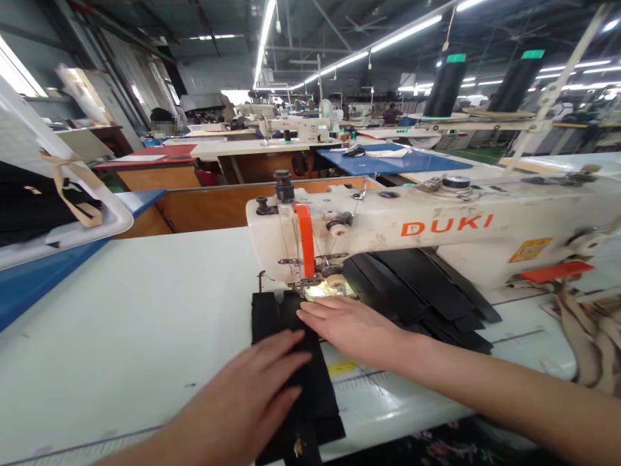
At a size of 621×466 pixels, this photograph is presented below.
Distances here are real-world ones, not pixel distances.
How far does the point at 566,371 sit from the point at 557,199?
10.34 inches

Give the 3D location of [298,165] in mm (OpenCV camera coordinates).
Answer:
(-84, -711, 1793)

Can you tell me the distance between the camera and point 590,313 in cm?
29.9

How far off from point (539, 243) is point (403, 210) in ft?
0.732

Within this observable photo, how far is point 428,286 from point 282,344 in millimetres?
233

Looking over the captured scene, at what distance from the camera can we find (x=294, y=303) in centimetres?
33.7

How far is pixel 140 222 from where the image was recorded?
3.018 ft

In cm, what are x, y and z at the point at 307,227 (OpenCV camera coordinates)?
(-0.2, -0.5, 17.0)

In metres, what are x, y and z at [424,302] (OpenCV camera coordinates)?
(0.163, 0.131, 0.302)

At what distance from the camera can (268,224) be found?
202 mm

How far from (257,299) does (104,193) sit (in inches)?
17.96

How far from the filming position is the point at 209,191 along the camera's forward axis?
1.000m

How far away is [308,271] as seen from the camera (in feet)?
0.667

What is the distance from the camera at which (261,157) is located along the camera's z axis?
2.262 meters

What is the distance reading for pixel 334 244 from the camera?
222 millimetres

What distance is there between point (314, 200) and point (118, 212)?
52.4cm

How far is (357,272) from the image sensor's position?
39.1cm
